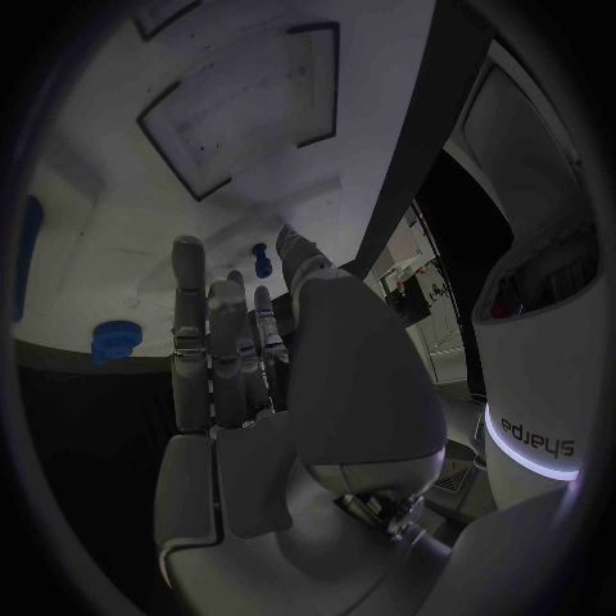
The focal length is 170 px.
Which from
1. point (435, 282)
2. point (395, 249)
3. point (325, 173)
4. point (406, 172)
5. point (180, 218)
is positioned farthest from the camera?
point (435, 282)

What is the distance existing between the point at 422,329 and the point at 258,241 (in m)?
3.657

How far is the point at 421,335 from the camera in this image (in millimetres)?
2947

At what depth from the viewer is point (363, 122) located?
0.076 m

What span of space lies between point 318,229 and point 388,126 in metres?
0.086

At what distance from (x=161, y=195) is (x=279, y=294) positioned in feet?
0.651

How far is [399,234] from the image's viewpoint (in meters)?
1.294

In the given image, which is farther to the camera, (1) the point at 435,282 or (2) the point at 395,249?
(1) the point at 435,282

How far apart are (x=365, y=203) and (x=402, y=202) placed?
0.221 feet

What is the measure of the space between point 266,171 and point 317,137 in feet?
0.115

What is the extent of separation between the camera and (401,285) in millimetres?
1321

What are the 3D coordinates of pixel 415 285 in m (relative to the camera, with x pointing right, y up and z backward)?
(0.968, 0.155, -1.323)

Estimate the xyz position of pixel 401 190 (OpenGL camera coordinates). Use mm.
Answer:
(103, 100, -152)

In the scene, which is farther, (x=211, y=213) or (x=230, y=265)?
(x=230, y=265)

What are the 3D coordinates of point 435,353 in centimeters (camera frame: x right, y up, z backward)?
(260.5, -72.6, -280.0)

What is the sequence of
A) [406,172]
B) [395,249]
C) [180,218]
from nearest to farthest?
[180,218] → [406,172] → [395,249]

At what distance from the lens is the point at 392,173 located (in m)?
0.125

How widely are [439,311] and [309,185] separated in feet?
11.578

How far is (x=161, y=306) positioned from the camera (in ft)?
0.428

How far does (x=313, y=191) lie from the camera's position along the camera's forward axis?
10.8 cm

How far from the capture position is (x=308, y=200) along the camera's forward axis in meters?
0.110

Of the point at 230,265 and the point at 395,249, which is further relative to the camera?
the point at 395,249

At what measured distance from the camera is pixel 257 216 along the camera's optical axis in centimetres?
10.5
